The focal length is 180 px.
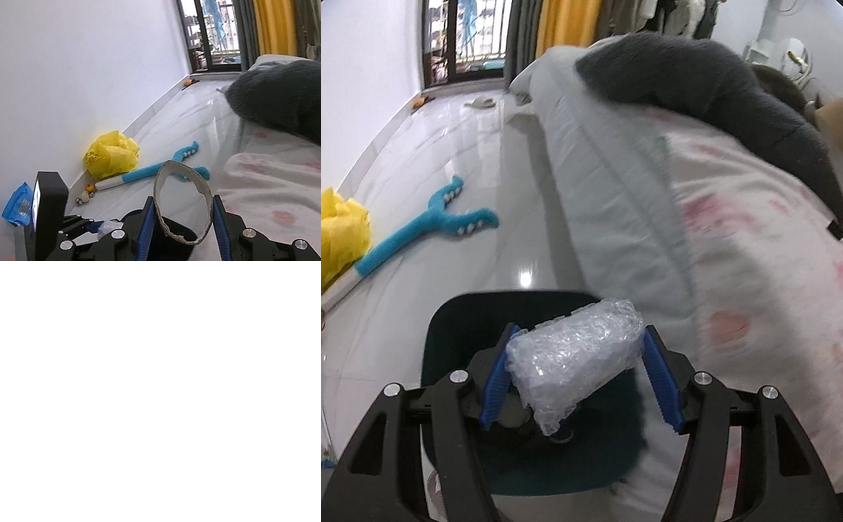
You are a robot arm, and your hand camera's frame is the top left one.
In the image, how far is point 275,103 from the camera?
25.3cm

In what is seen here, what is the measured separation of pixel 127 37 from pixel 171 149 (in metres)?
0.932

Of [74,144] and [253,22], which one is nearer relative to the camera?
[74,144]

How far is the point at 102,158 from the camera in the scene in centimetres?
94.3

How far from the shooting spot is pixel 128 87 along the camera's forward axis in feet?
4.324

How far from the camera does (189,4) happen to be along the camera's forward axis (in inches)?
74.78

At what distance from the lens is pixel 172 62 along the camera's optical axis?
1.862 metres

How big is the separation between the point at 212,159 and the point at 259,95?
0.689 metres

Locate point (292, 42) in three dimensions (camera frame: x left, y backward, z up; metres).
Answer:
(-1.220, -1.235, 0.925)

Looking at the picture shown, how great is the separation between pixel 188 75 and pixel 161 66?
63.8cm

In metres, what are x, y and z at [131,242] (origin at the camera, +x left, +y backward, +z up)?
(0.015, -0.068, -0.050)

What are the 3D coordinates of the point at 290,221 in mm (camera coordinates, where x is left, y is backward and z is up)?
(-144, -140, -99)

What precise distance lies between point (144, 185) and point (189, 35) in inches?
77.78

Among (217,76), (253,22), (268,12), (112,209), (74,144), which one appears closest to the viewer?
(112,209)

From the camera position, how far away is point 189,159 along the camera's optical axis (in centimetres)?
96.0

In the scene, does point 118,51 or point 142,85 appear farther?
point 142,85

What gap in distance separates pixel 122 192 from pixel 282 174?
829 millimetres

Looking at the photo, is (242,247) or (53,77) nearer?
(242,247)

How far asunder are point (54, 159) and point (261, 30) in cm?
195.8

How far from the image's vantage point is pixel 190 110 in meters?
1.494

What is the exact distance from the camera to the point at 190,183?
0.812 m

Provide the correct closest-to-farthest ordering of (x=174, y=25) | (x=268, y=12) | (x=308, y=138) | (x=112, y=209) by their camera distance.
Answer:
(x=308, y=138)
(x=112, y=209)
(x=268, y=12)
(x=174, y=25)

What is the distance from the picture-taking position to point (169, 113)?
1555mm
